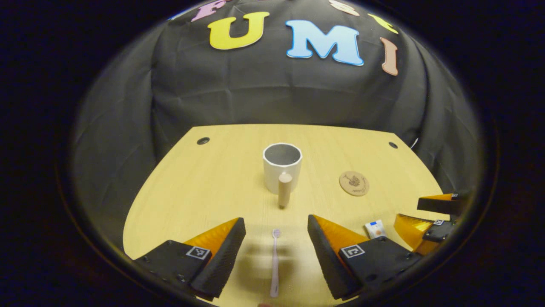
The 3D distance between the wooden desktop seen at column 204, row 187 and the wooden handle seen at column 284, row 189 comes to 22.6 cm.
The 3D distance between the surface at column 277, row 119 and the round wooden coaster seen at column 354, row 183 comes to 50.8 cm.
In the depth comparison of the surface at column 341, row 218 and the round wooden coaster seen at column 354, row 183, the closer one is the surface at column 341, row 218.
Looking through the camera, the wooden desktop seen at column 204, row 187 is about 32.2 cm away.
